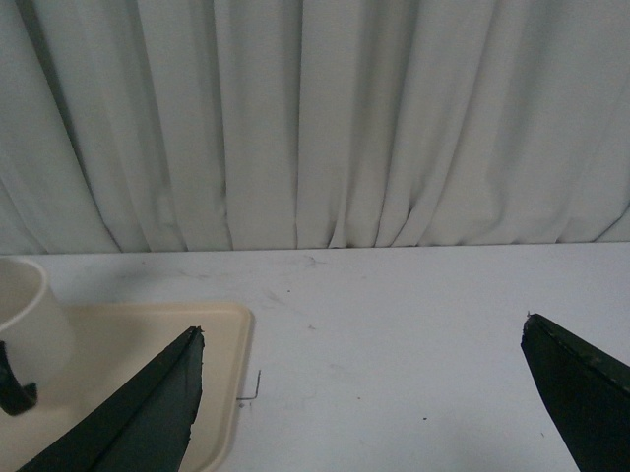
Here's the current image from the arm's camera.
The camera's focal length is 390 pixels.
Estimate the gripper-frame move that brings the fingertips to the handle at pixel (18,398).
Left 22 cm, down 17 cm and forward 11 cm

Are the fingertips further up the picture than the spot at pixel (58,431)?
Yes

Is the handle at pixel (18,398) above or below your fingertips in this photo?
Below

